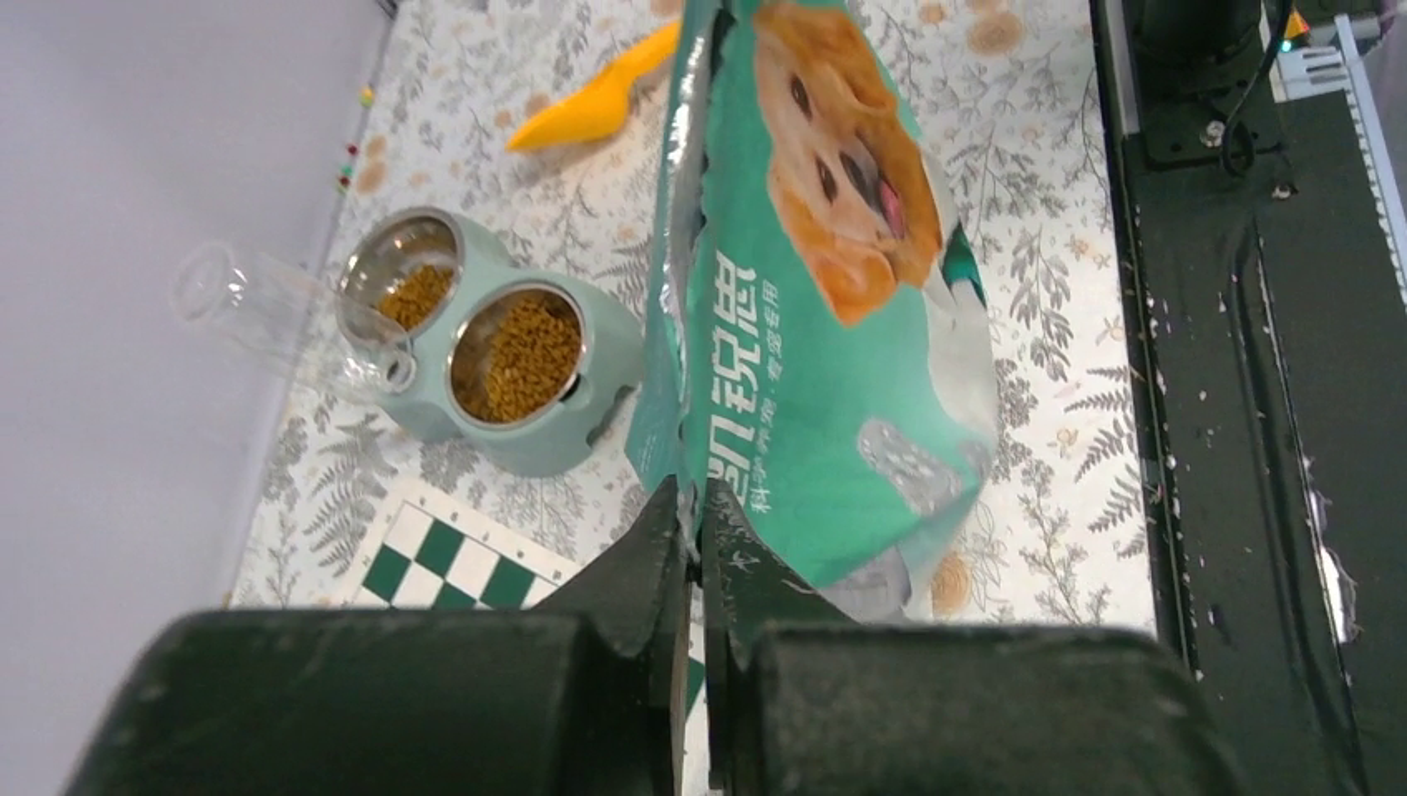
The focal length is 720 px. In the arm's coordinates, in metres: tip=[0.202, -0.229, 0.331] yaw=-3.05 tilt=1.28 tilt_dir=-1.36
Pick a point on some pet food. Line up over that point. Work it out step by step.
Pet food: at (818, 349)
Where the gripper would land: (899, 625)
Error right in the image ≈ 0.018 m (measured parallel to the ground, though from here the point appears left of the landing spot)
Error up in the image ≈ 0.054 m
Image right, in the arm's axes = (cos(yaw), sin(yaw)) = (cos(-3.05), sin(-3.05)) = (-0.996, -0.091)
Image up, in the arm's axes = (-sin(yaw), cos(yaw)) = (0.091, -0.996)
Move = error right · image right + error up · image up = 0.018 · (-0.996, -0.091) + 0.054 · (0.091, -0.996) = (-0.013, -0.055) m
Target = tip + move = (0.202, -0.229) + (-0.013, -0.055) = (0.189, -0.284) m
Length of the move = √((-0.013)² + (-0.055)²) = 0.057 m
Lined up before moving (within 0.02 m)? 0.057 ≥ 0.02, so no
